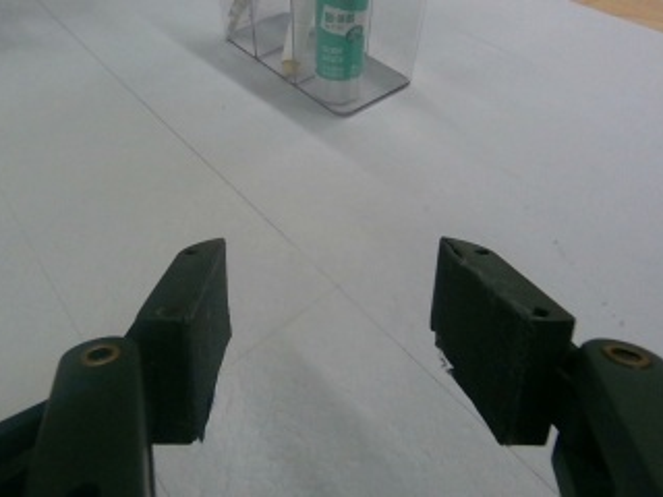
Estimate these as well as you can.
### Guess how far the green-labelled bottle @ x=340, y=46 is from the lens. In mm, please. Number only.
228

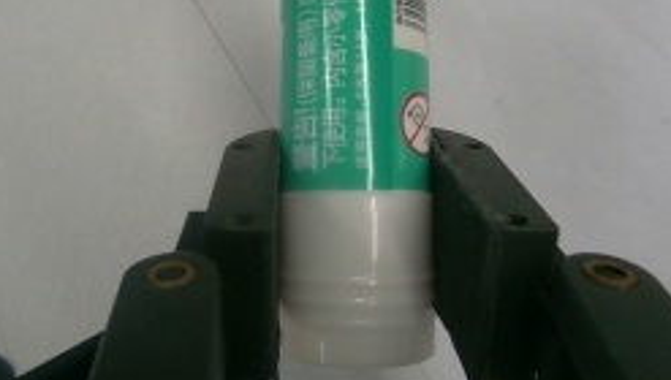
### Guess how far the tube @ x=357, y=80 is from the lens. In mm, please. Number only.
78

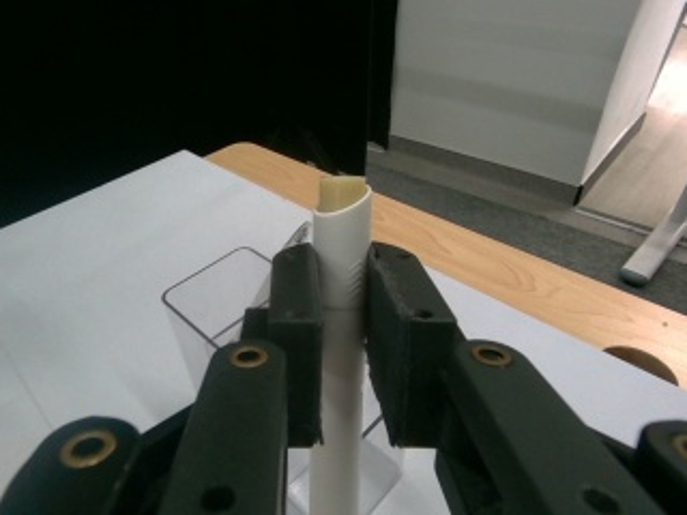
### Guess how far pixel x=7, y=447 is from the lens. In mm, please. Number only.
278

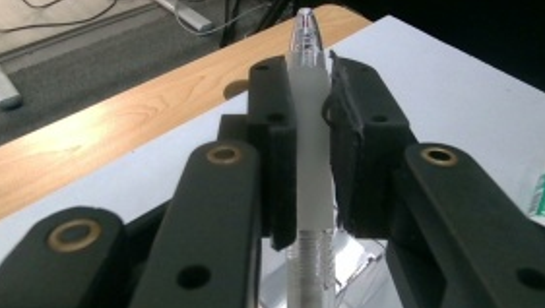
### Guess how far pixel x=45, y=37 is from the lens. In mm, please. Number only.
1551

